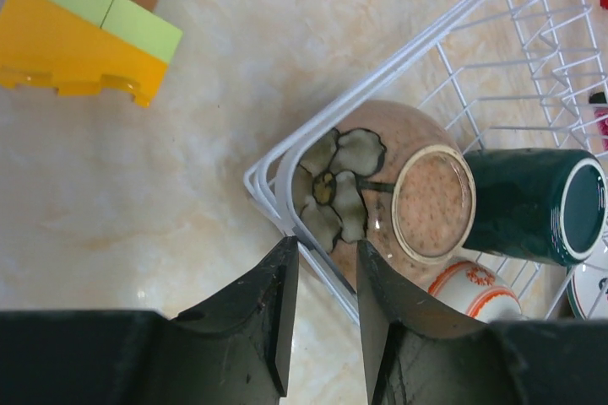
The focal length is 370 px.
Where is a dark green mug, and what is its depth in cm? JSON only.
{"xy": [541, 191], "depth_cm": 23.8}
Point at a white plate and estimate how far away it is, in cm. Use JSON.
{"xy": [589, 278], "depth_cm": 46.3}
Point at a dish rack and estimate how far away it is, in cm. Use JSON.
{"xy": [536, 79], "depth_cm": 40.2}
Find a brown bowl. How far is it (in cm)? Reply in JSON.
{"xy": [385, 189], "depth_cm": 18.5}
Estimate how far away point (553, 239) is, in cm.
23.6
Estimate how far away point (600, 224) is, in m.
0.258
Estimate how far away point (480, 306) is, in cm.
26.5
